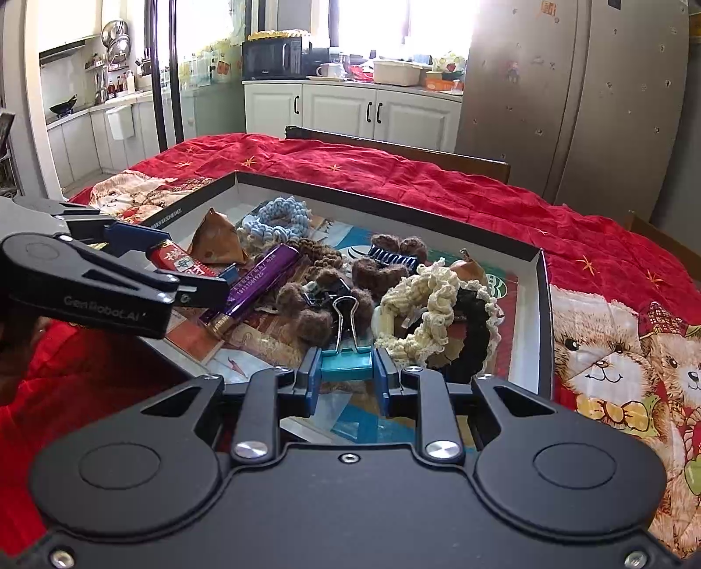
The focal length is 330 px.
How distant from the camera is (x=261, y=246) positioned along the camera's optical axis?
0.846ft

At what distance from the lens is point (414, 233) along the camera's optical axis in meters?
0.28

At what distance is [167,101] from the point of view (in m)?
1.46

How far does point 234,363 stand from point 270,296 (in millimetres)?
54

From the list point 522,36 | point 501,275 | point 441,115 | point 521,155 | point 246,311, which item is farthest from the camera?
point 441,115

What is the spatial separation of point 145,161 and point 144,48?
350.9 cm

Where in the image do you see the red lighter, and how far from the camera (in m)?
[175,261], 0.206 m

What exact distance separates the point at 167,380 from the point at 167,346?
29 mm

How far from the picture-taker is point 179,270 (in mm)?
198

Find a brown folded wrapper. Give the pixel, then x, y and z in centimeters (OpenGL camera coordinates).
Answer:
(215, 243), at (-10.7, 2.6, -24.5)

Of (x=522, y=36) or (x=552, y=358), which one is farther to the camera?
(x=522, y=36)

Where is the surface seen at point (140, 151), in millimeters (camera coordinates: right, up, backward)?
(-1790, 1073, -2239)

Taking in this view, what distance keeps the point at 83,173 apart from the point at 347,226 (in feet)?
12.50

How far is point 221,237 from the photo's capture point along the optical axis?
0.24 meters

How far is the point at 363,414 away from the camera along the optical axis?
0.16m

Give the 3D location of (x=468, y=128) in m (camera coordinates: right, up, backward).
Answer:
(0.464, 0.574, -1.118)

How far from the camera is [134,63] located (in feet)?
8.09

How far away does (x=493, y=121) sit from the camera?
3.458ft

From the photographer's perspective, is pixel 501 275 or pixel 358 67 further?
pixel 358 67

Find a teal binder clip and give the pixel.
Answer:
[346, 366]
